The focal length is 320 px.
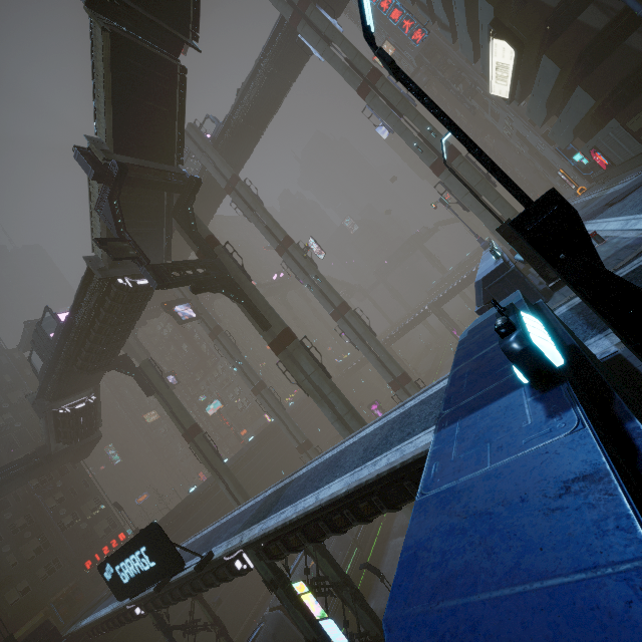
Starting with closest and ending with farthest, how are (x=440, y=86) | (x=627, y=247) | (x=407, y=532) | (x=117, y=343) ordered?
(x=407, y=532) < (x=627, y=247) < (x=117, y=343) < (x=440, y=86)

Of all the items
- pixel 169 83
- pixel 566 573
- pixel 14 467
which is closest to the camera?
pixel 566 573

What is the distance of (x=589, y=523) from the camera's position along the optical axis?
4.09 feet

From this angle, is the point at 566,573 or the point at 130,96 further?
the point at 130,96

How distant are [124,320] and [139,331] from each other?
60644 millimetres

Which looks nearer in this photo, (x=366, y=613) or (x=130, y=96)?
(x=366, y=613)

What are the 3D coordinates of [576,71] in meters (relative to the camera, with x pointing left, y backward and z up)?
(-17.34, -21.80, 16.93)

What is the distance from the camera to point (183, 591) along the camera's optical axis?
17.5 m

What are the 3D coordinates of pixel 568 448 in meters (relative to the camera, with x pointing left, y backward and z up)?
(-1.27, -1.65, -0.66)

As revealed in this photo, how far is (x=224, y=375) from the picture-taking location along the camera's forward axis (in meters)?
70.1

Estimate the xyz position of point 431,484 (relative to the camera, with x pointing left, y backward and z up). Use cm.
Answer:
(-79, -229, -116)

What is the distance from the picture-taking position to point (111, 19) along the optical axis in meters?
16.7

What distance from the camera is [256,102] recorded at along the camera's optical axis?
111ft

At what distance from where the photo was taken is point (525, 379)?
2420 millimetres

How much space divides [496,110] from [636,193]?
42.4 metres

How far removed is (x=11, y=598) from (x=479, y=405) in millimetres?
51039

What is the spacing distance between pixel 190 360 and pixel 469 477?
7659cm

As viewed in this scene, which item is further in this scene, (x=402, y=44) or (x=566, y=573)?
(x=402, y=44)

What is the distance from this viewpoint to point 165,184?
21.2 metres

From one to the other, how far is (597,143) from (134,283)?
3527 cm

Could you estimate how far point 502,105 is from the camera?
44.1m

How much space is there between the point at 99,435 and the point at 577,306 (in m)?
44.7

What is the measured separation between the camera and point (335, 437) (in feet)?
189
